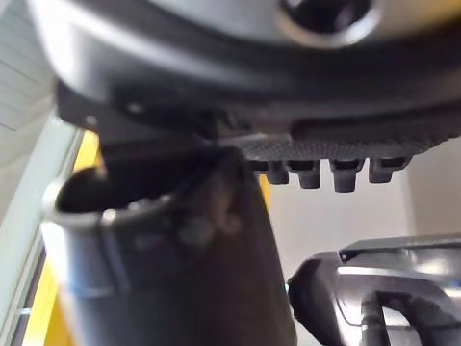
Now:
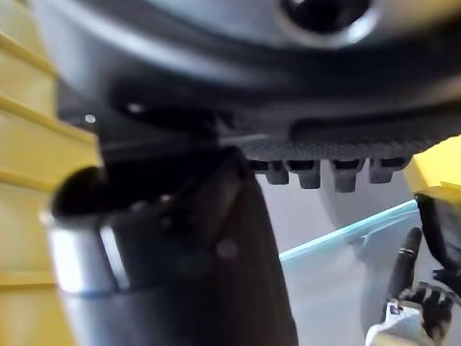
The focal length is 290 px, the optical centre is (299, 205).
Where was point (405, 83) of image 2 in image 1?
on the gripper
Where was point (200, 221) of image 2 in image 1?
on the gripper
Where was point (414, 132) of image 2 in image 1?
on the gripper
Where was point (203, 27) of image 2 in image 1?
moved
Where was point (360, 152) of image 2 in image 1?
on the gripper
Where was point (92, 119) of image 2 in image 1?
on the gripper
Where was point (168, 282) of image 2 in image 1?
on the gripper
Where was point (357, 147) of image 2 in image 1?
on the gripper
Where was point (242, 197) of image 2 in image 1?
on the gripper
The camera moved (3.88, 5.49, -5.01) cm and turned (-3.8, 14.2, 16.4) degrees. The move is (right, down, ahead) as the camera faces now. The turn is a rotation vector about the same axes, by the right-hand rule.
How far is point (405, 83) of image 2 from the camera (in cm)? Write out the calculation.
Match in image 1: it moves with the camera, so can't triangulate
Depth: about 5.2 cm
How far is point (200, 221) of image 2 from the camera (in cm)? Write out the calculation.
Match in image 1: it moves with the camera, so can't triangulate
Depth: about 5.1 cm
